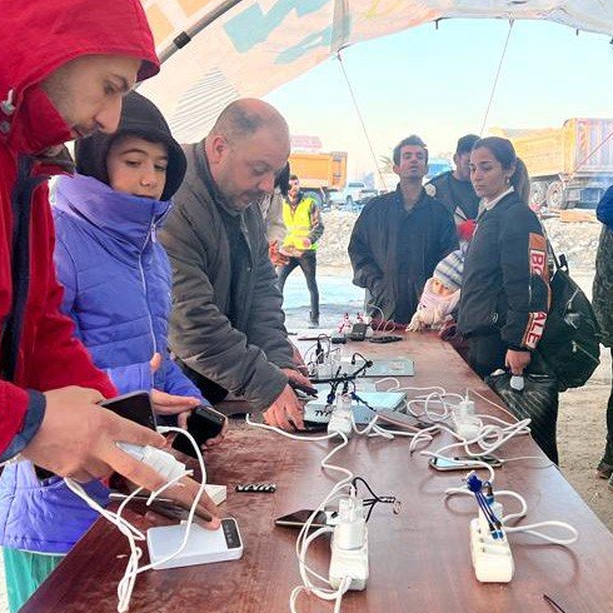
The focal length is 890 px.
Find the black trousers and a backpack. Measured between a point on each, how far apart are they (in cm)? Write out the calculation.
Black trousers: at (536, 413), depth ≈ 270.0 cm
Backpack: at (569, 329), depth ≈ 270.8 cm
Gap in the image plane ≈ 27.4 cm
Depth gap = 270.8 − 270.0 = 0.8 cm
Distance = √(gap in the image plane² + depth gap²) = √(27.4² + 0.8²) = 27.4 cm
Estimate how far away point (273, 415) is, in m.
1.820
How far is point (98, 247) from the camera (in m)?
1.515
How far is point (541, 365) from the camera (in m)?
2.711
